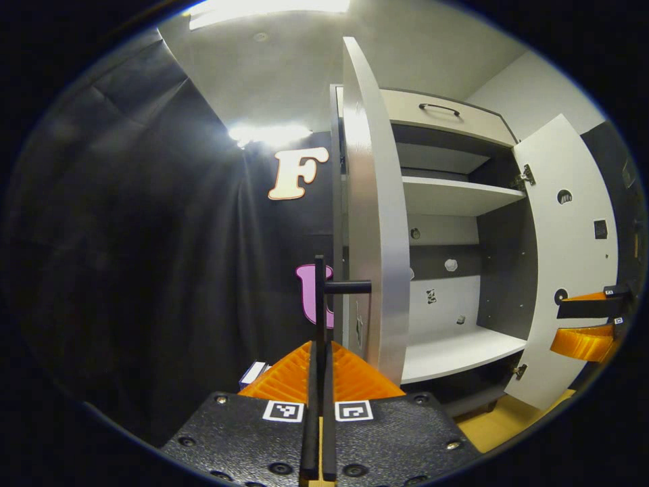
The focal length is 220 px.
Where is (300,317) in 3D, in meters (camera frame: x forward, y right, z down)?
(0.860, -0.101, 0.355)

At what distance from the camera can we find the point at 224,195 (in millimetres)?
802

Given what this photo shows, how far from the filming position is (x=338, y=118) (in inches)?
14.73

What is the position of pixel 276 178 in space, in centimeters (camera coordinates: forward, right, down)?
(94.7, -22.4, -34.5)

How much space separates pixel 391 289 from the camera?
0.317 ft

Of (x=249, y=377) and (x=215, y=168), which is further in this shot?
(x=215, y=168)

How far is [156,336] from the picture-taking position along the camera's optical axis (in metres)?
0.411

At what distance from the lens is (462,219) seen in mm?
659

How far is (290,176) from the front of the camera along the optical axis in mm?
943

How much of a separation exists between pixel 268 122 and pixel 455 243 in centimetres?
118.5

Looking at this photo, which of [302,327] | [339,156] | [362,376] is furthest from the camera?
[302,327]

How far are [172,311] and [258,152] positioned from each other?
0.906m

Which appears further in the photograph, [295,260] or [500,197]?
[295,260]

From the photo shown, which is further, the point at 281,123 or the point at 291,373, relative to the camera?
the point at 281,123

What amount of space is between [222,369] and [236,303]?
329 millimetres

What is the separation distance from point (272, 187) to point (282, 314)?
643mm

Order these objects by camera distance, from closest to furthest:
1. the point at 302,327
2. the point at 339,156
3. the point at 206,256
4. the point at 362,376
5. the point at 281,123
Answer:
the point at 362,376, the point at 339,156, the point at 206,256, the point at 302,327, the point at 281,123

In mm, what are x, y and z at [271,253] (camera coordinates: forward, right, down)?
(900, -226, 51)

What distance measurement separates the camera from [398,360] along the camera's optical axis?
0.092 metres

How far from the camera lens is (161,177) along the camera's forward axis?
45.7 cm

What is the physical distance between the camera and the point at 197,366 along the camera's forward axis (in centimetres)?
52.4

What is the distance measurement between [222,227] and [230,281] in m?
0.244

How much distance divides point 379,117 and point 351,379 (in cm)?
16.6
